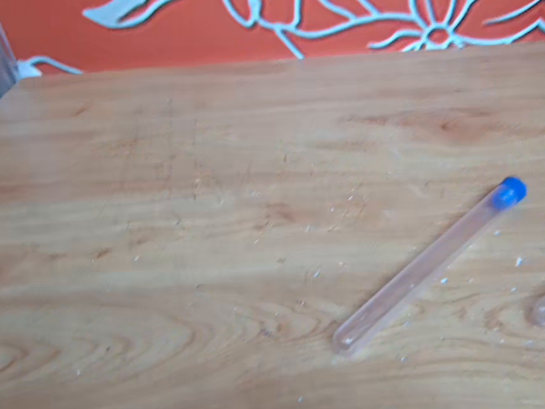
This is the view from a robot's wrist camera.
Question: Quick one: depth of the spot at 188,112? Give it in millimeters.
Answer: ~407 mm

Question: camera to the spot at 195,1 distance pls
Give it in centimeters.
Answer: ~47.3 cm

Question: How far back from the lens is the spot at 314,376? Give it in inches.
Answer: ~7.9 in

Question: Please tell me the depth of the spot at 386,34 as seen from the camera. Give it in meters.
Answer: ~0.489 m

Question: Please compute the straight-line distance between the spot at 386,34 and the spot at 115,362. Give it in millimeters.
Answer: ~427 mm

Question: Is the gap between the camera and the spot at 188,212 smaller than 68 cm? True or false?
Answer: true

